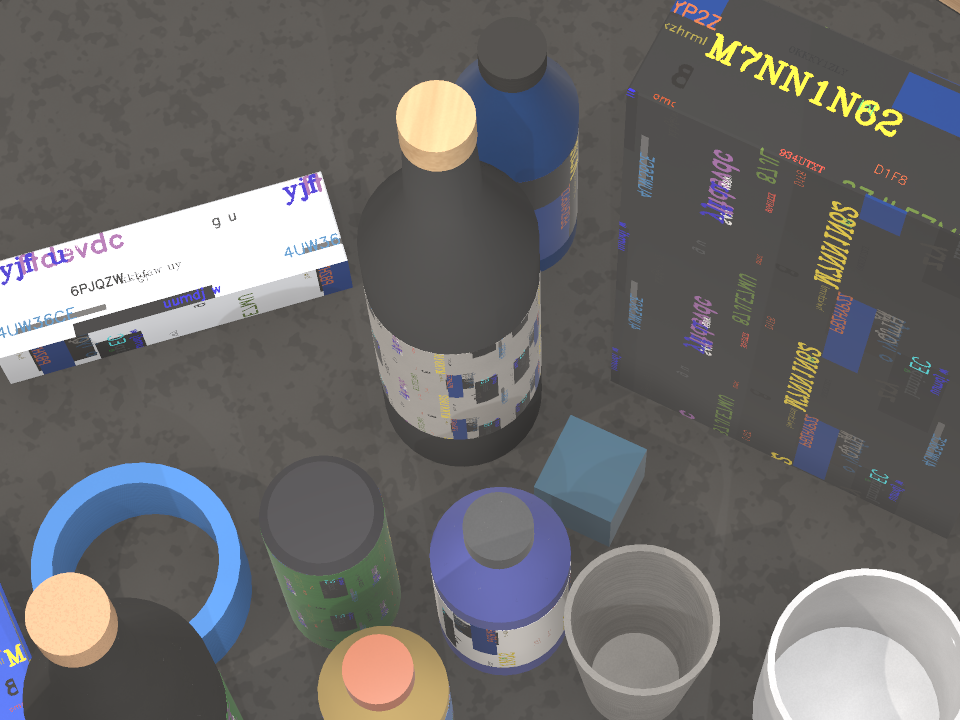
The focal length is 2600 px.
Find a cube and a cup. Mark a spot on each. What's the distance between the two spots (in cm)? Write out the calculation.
Cube: at (591, 479), depth ≈ 119.5 cm
Cup: at (640, 630), depth ≈ 120.2 cm
Difference across the image ≈ 7.4 cm
Depth difference = 120.2 − 119.5 = 0.7 cm
Distance = √(difference across the image² + depth difference²) = √(7.4² + 0.7²) = 7.4 cm
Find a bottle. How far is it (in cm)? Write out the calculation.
Location: (384, 678)
Edges: (321, 673), (445, 673)
Apparent size = 445 − 321 = 124 px
Physical size ≈ 5.3 cm
Distance from the camera = focal length × physical size / apparent size = 2600 × 5.3 / 124 = 111.1 cm
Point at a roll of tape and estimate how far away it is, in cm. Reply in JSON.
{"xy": [146, 497], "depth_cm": 121.2}
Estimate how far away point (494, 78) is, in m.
1.111
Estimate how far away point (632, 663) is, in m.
1.200
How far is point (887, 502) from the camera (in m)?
1.216
